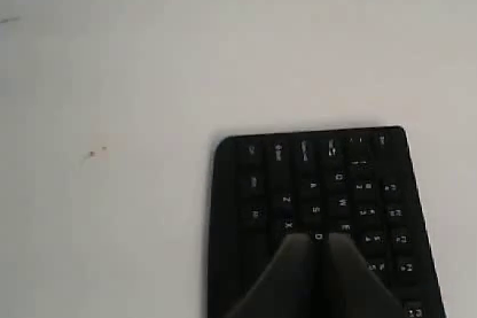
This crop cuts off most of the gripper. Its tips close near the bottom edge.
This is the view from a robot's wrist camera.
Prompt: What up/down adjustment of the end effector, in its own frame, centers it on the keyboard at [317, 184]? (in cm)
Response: 8.6cm down.

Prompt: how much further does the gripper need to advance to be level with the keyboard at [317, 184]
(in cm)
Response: 25.3cm.

